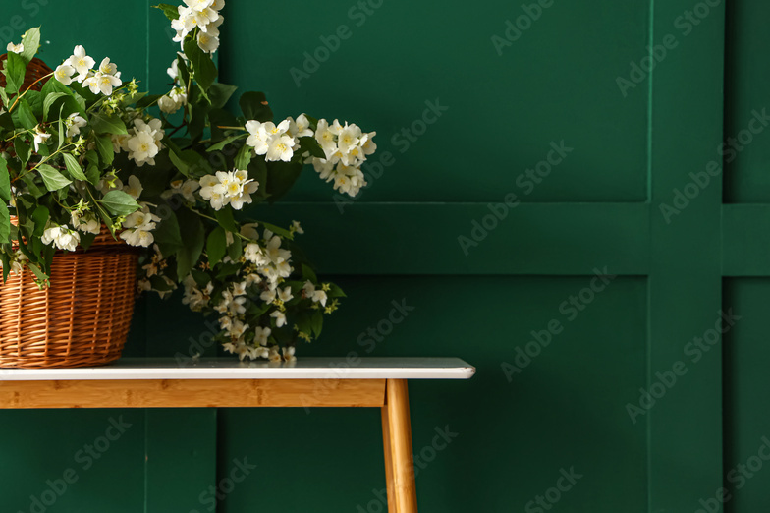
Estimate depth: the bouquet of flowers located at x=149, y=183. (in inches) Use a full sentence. The distance between the lens and the bouquet of flowers located at x=149, y=183 is 65.9 inches.
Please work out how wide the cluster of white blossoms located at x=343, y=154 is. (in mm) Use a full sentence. The width across the cluster of white blossoms located at x=343, y=154 works out to 110 millimeters.
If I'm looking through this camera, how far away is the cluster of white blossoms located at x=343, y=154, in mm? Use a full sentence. Relative to the camera, the cluster of white blossoms located at x=343, y=154 sits at a depth of 1700 millimeters.
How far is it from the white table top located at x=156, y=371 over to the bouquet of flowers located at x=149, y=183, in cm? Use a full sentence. The distance from the white table top located at x=156, y=371 to the bouquet of flowers located at x=149, y=183 is 27.9 centimeters.
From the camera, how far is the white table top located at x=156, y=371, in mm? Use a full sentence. Relative to the camera, the white table top located at x=156, y=371 sits at a depth of 1618 millimeters.
